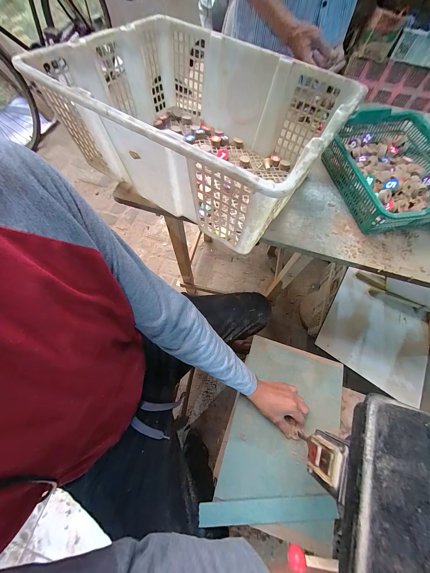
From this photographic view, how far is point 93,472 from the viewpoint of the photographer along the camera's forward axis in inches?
14.92

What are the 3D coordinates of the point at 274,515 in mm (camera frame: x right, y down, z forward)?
(120, 457, 407)

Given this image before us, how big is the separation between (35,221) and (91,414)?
23.3 centimetres

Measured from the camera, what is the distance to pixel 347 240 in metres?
0.42

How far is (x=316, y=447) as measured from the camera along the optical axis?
223 millimetres

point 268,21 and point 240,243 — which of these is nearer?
point 240,243

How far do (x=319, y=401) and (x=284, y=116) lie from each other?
25.86 inches

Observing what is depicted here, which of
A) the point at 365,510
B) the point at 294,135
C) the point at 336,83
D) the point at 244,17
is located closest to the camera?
the point at 365,510

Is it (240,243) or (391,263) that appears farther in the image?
(391,263)

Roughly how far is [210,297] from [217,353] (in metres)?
0.20

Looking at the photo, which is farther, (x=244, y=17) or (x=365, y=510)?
(x=244, y=17)

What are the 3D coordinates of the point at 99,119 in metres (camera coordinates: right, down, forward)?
(-0.169, -0.243, 0.297)

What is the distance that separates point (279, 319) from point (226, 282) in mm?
371

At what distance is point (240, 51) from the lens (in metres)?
0.42

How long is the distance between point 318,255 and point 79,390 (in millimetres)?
438

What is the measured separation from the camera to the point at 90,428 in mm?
268

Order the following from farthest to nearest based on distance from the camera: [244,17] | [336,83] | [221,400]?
1. [221,400]
2. [244,17]
3. [336,83]

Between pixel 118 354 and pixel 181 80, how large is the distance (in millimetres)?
652

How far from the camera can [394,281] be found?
0.85 m

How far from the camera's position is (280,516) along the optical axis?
406 mm

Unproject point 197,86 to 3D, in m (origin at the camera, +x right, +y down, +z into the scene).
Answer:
(-0.042, -0.489, 0.497)

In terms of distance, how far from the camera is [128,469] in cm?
38.4

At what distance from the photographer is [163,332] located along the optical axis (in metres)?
0.33
